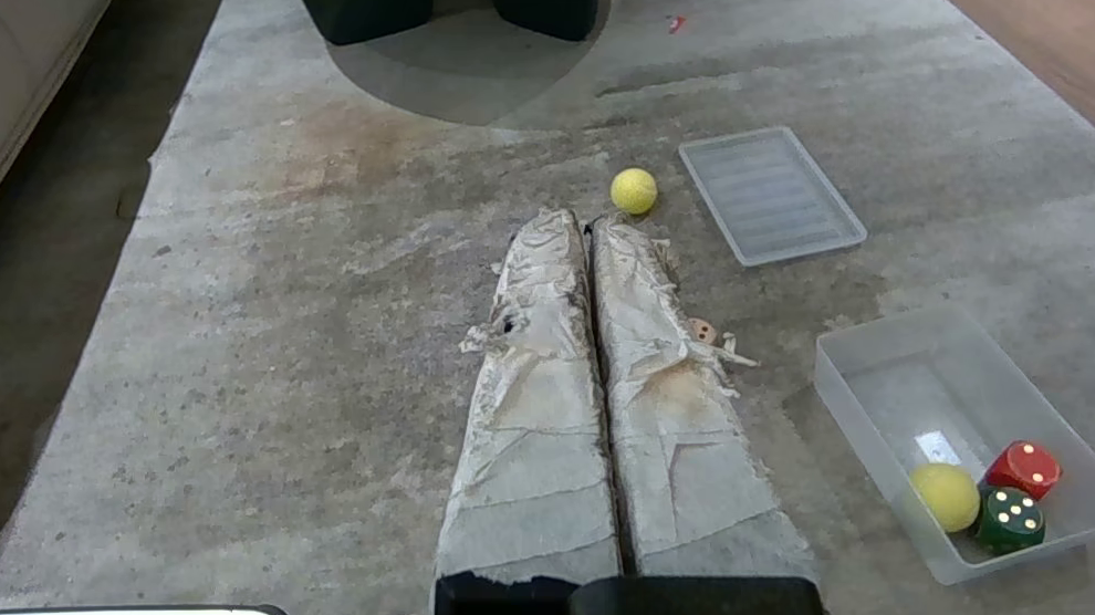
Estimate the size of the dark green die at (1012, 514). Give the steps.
Physical span ≈ 5.9 cm
Edge pixels: (1005, 553), (1017, 490)
Span in pixels = √((1017 − 1005)² + (553 − 490)²) = 64 px
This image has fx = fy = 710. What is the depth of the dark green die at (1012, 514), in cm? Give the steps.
Distance from the camera = focal length × physical span ÷ span in pixels = 710 × 5.9 ÷ 64 = 65.5 cm
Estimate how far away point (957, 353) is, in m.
0.800
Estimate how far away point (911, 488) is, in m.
0.659
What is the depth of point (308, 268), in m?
1.041
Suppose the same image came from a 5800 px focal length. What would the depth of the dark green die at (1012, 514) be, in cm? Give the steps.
Distance from the camera = focal length × physical span ÷ span in pixels = 5800 × 5.9 ÷ 64 = 534.7 cm
